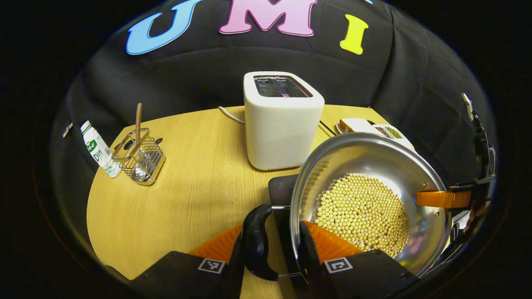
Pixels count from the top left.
For a two-finger grasp, how wide is the white toaster at (284,103)? (in millimeters) Tell me briefly.

About 115 mm, judging by the image.

